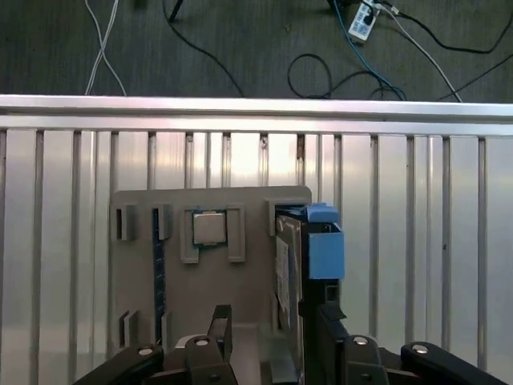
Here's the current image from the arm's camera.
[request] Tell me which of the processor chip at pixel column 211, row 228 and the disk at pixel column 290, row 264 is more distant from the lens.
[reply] The processor chip
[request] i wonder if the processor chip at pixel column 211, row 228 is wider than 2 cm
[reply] Yes
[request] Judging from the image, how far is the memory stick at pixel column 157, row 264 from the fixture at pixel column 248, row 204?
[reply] Roughly 10.7 cm
